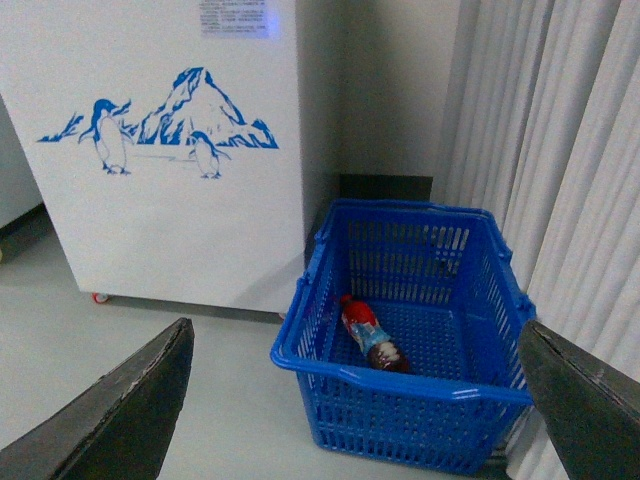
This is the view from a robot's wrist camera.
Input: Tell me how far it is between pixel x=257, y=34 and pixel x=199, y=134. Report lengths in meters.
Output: 0.18
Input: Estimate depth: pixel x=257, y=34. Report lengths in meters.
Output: 0.55
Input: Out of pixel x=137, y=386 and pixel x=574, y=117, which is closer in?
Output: pixel x=137, y=386
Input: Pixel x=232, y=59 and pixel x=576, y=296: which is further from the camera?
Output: pixel x=232, y=59
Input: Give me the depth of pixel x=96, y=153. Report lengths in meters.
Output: 0.68
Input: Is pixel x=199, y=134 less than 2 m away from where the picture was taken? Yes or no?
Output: yes
